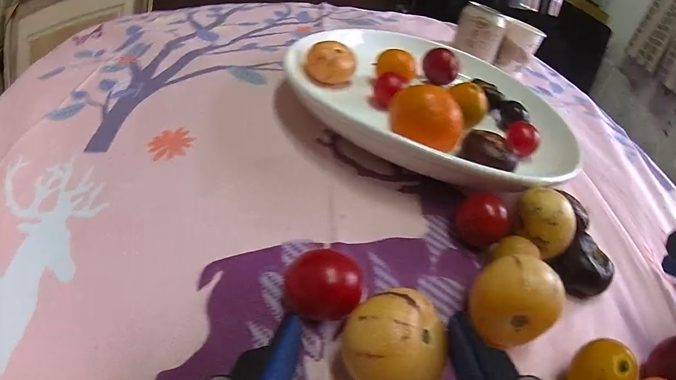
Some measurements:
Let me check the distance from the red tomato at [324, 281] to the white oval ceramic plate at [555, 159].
Approx. 223 mm.
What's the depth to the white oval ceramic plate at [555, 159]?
Approx. 242 mm.
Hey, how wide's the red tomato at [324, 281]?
Approx. 29 mm.
